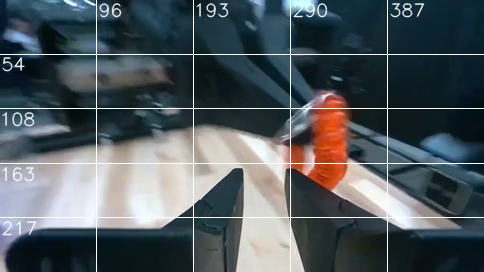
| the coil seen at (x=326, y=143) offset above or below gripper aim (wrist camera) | 0.021 m up |
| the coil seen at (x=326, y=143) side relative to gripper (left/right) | Right |
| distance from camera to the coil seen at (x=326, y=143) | 0.096 m |
